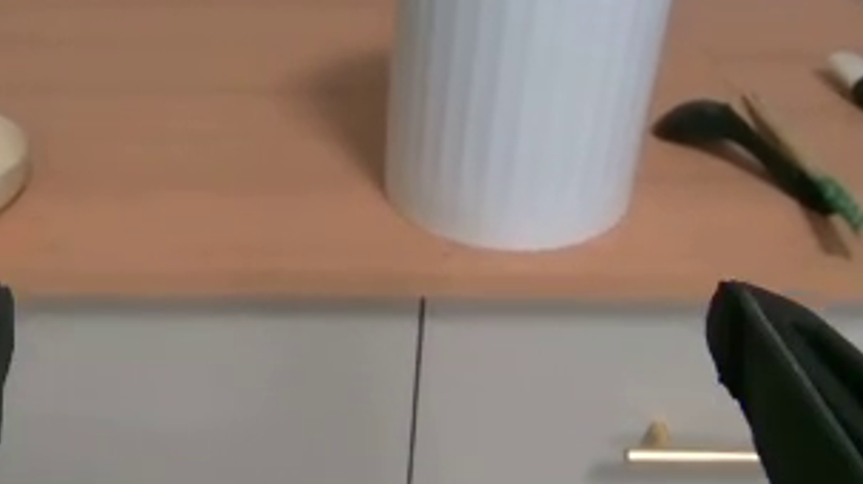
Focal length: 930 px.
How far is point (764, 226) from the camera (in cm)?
50.5
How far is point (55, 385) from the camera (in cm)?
54.5
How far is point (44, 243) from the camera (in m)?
0.496
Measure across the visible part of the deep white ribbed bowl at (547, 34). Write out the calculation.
Actual size ≈ 12.5 cm
Opposite edges: (397, 24), (661, 42)
Apparent size = √((661 − 397)² + (42 − 24)²) = 265 px
